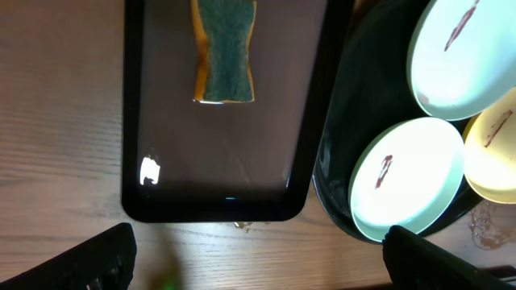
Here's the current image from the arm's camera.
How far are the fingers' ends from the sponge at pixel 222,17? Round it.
about 19 cm
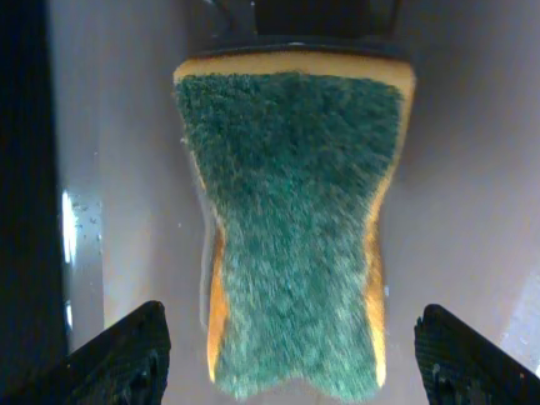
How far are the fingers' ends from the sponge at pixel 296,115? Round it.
about 5 cm
